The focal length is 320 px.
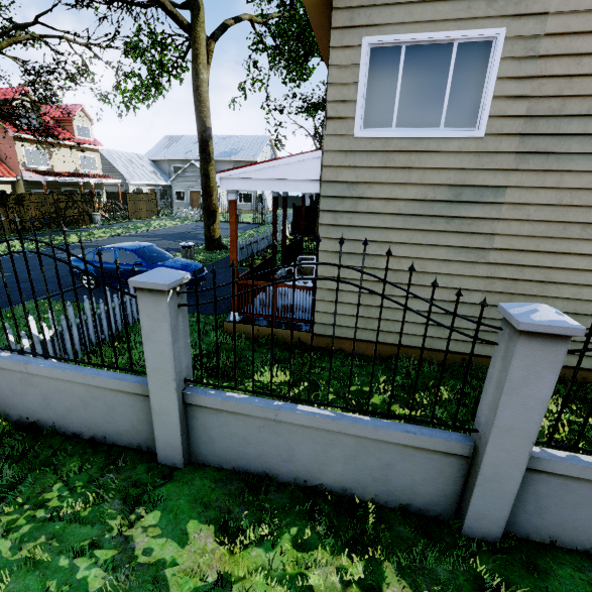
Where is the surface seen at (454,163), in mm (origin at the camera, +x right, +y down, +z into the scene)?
(2568, -2147, 5360)

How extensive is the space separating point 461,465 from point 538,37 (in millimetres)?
5797

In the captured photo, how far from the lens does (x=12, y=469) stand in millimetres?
3714

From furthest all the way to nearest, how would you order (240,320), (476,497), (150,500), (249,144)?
(249,144), (240,320), (150,500), (476,497)

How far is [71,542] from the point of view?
2962mm

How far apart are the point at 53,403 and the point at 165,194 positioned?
4263 cm

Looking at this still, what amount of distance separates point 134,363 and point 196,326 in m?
2.02

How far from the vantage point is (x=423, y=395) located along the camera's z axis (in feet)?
16.8

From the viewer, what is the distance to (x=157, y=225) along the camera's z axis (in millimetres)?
27780

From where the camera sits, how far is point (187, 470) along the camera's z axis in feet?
12.4

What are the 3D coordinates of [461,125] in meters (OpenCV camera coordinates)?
(2.61, -2.70, 5.23)

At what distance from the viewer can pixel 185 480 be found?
363cm

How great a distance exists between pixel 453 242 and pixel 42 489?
6.72 m

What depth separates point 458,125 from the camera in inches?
206

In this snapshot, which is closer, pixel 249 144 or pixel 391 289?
pixel 391 289

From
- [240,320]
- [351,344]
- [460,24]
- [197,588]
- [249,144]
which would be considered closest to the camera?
[197,588]

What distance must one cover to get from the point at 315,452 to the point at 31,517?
295cm

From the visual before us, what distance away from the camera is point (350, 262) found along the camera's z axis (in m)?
6.19

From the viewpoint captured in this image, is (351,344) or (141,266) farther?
(141,266)

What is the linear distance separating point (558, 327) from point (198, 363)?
213 inches

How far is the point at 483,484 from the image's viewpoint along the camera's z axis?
301 cm

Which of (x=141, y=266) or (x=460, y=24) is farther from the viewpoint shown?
(x=141, y=266)

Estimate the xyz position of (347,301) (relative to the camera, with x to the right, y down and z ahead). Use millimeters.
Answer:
(1008, 104, 6421)
